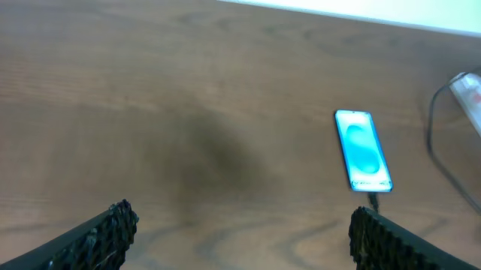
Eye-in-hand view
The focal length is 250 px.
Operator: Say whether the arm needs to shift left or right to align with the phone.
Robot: right
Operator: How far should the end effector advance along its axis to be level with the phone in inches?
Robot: 12
